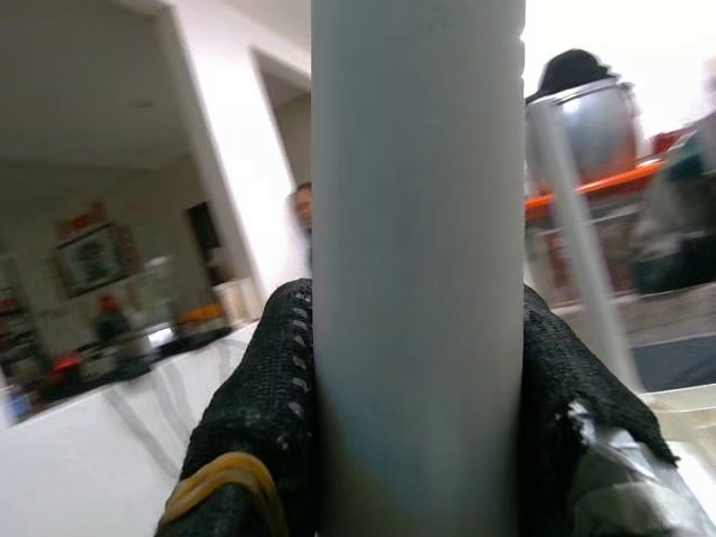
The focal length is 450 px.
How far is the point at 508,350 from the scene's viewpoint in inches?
2.44

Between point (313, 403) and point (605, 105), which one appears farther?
point (605, 105)

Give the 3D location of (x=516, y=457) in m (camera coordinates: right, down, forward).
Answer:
(0.021, 0.027, 0.064)

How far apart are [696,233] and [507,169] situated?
1025 mm

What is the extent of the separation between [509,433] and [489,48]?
5.2cm

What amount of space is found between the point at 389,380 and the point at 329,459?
1.5 centimetres

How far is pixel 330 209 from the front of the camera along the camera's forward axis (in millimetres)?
62

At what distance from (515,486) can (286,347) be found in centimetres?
3.8

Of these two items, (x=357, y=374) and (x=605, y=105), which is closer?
(x=357, y=374)

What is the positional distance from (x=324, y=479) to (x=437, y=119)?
5.1 centimetres

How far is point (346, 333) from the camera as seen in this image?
6.1 centimetres

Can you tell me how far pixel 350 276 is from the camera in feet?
0.198

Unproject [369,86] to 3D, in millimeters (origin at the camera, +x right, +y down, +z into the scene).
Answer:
(1, -23, 58)

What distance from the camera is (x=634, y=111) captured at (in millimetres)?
965

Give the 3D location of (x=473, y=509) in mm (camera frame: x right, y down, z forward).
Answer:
(15, 33, 61)

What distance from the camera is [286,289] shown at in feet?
0.266

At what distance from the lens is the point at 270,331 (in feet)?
0.229

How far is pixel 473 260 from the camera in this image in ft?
0.192

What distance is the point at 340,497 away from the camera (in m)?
0.063
